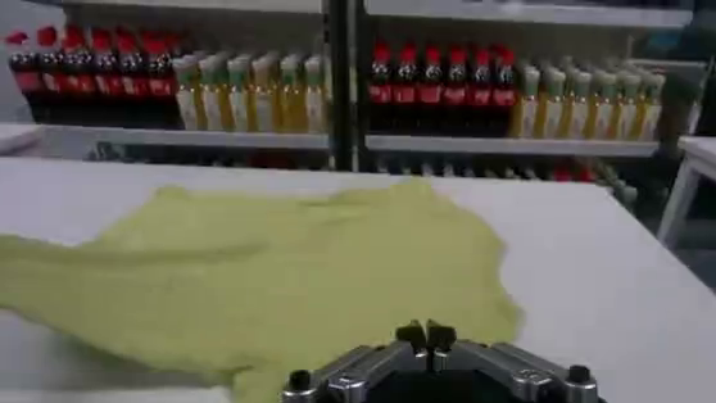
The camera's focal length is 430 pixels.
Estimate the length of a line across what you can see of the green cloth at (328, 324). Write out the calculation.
Real size ~ 40.1 cm
Edge pixels: (67, 333), (515, 319)
Size in the image = sqrt((515 - 67)**2 + (333 - 319)**2) = 448 px
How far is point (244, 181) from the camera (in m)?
0.719
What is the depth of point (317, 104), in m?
1.218
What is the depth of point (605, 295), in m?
0.470
